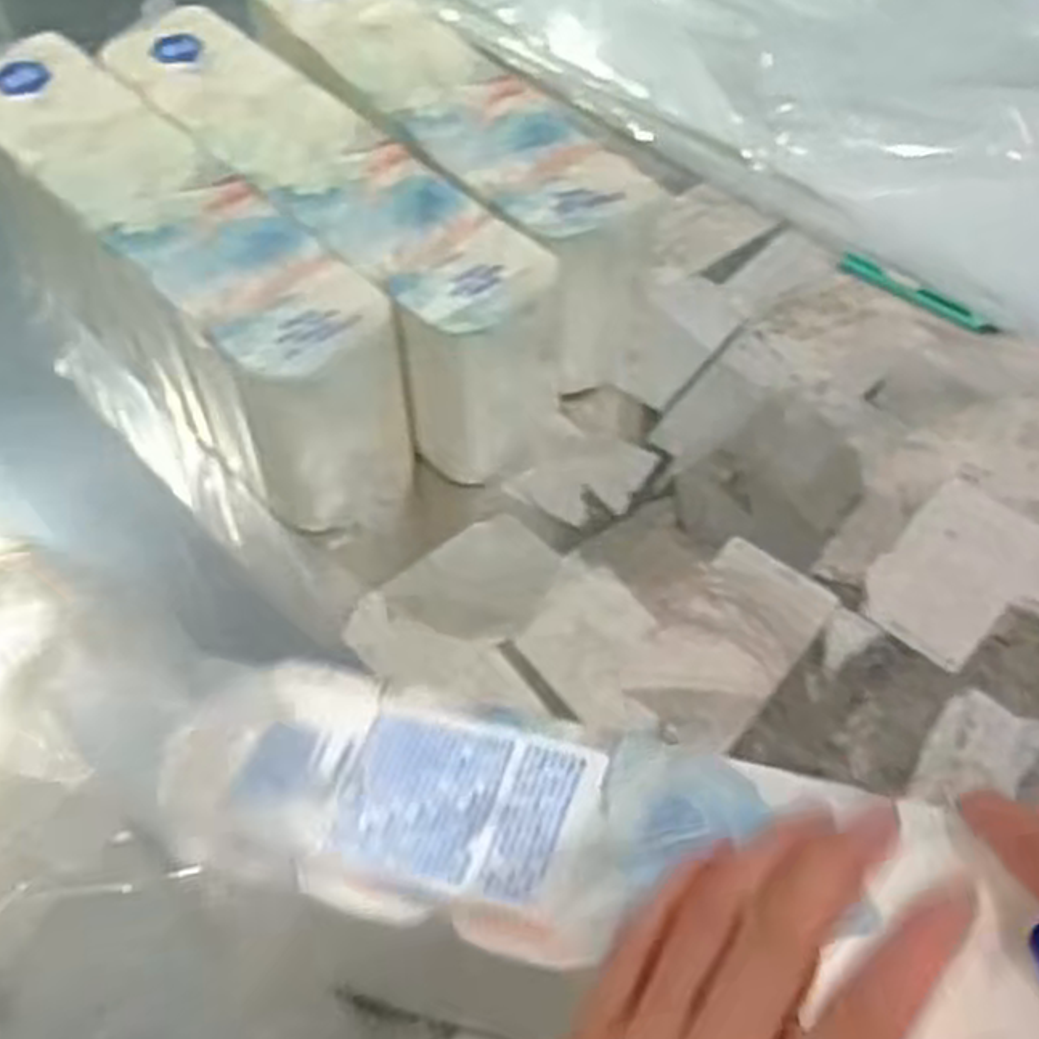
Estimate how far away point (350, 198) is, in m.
0.753
